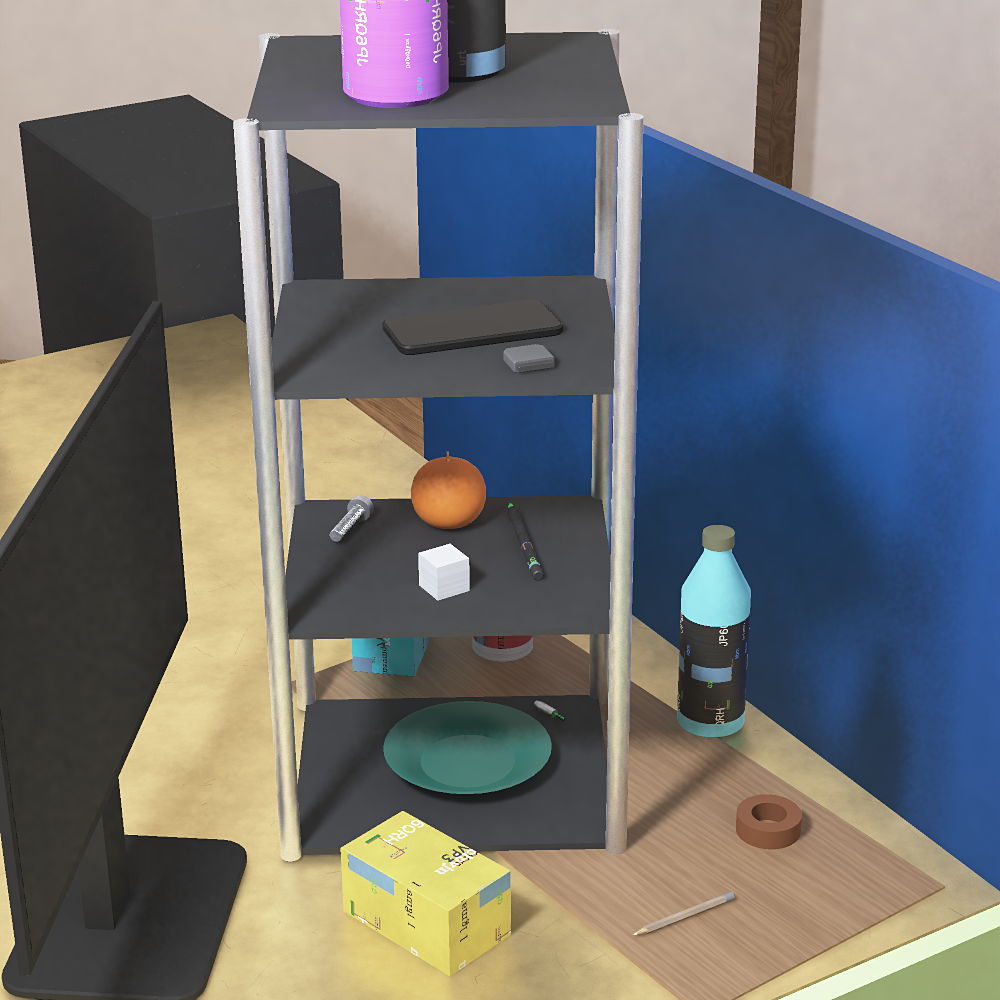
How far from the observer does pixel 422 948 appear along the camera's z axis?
1802mm

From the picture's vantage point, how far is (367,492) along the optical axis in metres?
2.59

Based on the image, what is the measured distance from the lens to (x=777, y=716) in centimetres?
269.9

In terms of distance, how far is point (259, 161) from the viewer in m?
1.64

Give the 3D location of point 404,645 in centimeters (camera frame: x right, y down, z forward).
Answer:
(-9.7, 14.7, 219.1)

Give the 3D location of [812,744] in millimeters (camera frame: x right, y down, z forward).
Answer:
(382, 299, 2647)

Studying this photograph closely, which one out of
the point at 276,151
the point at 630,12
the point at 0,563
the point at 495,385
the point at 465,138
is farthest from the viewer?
the point at 630,12

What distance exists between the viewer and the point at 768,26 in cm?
405.1

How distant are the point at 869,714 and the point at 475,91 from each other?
3.617 ft

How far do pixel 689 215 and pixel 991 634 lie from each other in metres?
0.64

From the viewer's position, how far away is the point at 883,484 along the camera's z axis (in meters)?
2.40

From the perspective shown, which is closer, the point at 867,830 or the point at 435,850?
the point at 435,850

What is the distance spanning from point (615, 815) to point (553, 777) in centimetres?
12.9

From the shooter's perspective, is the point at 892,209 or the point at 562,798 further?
the point at 892,209

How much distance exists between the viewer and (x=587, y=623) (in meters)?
1.84

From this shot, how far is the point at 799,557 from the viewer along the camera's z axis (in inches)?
101.38

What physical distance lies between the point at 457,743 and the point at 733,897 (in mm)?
337
